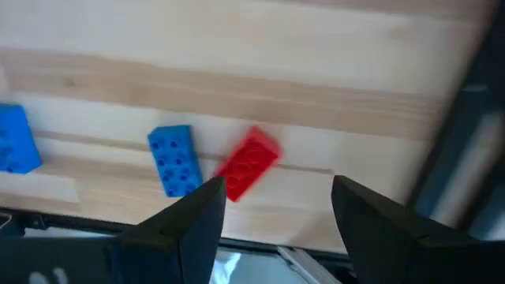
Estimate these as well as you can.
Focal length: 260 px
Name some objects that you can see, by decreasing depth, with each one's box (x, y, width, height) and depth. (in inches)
- blue toy brick: [0, 103, 42, 71]; 9.3 in
- blue toy brick: [148, 125, 55, 72]; 8.8 in
- red toy brick: [214, 126, 68, 76]; 8.6 in

